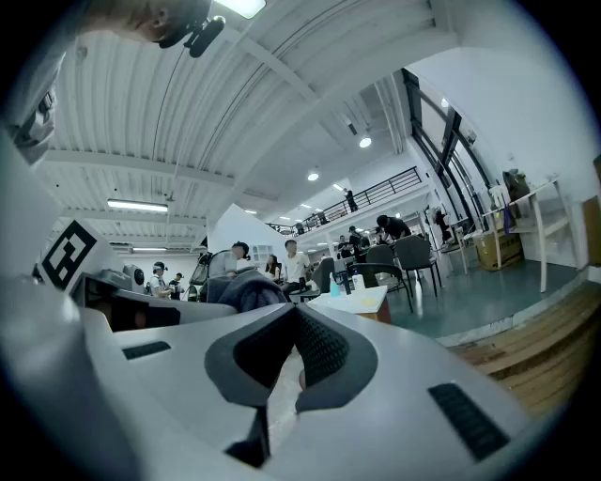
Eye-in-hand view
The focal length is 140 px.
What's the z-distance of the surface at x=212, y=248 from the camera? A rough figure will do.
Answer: around 11 feet
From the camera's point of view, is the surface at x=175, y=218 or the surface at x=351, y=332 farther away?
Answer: the surface at x=175, y=218
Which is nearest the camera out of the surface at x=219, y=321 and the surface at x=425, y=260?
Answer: the surface at x=219, y=321
